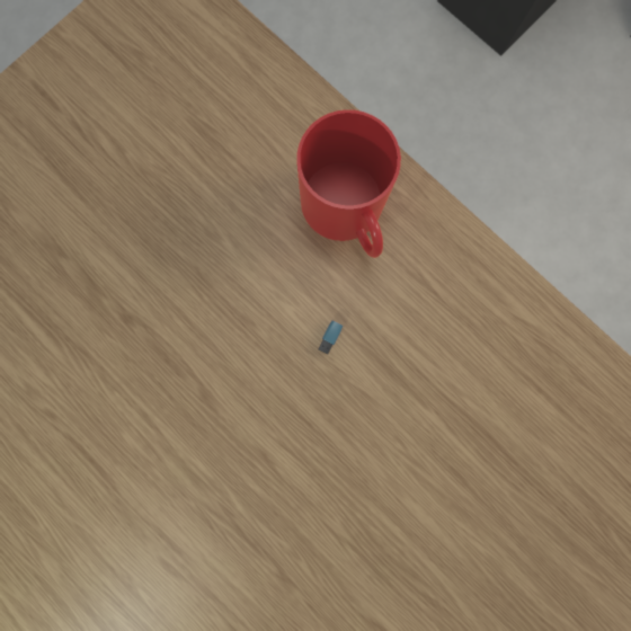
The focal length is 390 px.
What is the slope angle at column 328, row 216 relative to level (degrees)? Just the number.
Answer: 90
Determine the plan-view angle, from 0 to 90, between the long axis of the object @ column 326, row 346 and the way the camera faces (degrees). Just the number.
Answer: 27
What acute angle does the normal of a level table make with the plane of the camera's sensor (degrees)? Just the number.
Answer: 84
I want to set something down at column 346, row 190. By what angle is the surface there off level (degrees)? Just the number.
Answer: 0
